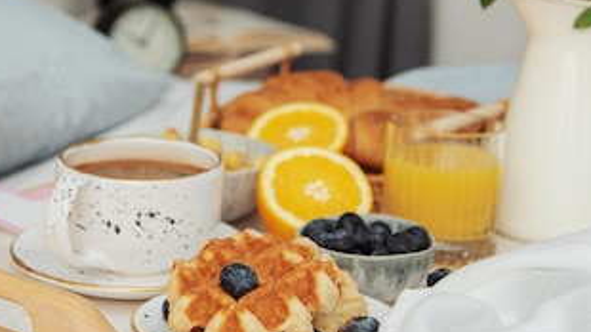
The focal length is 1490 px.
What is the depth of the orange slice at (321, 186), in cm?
120.5
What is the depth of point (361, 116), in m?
1.448
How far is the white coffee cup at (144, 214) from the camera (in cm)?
102.0
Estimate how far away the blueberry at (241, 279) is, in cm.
92.2
